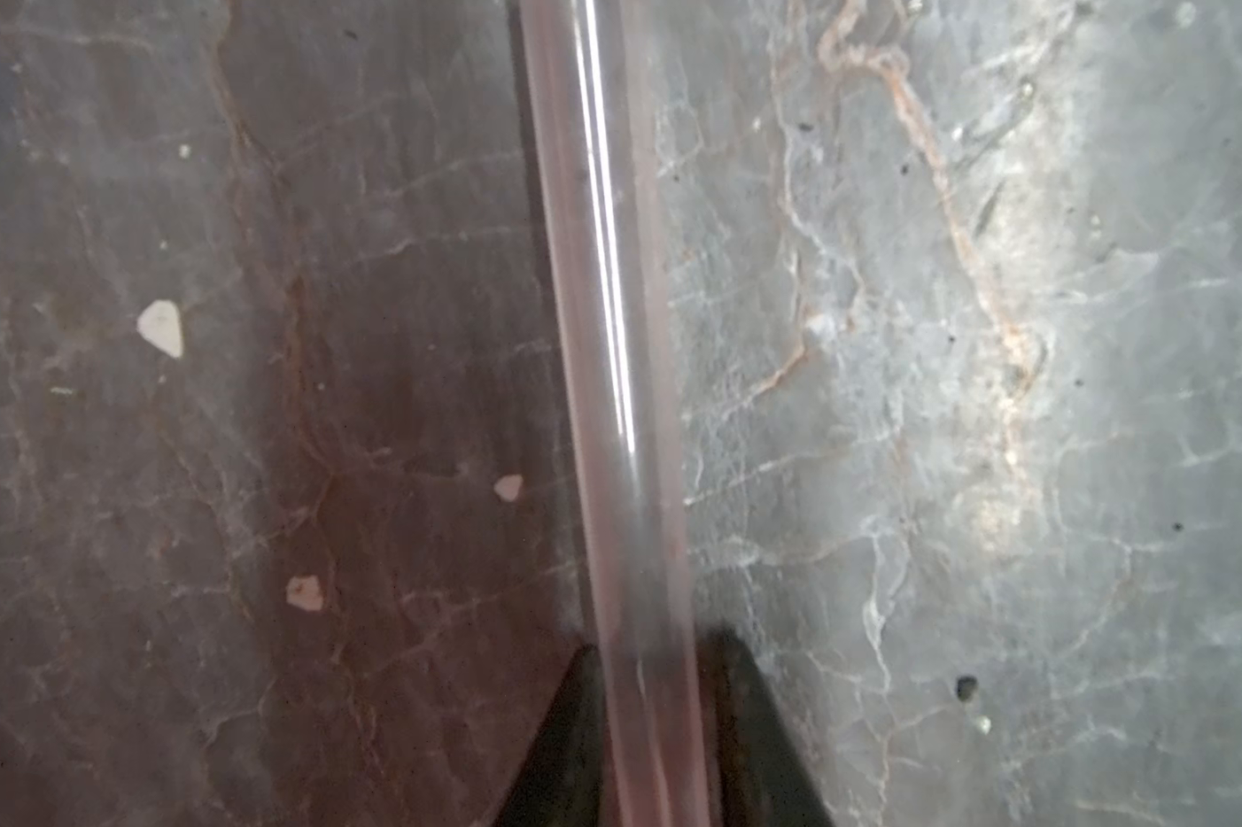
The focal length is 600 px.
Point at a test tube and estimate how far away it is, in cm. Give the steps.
Location: (587, 137)
Edge pixels: (569, 403), (675, 392)
Span in the image = sqrt((675 - 569)^2 + (403 - 392)^2) = 107 px
Real span ≈ 1.6 cm
Depth = focal length * real span / span in the image = 600 * 1.6 / 107 = 9.0 cm
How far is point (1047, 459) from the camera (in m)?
0.085
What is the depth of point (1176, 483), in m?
0.083
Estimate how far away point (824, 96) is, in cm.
8.0
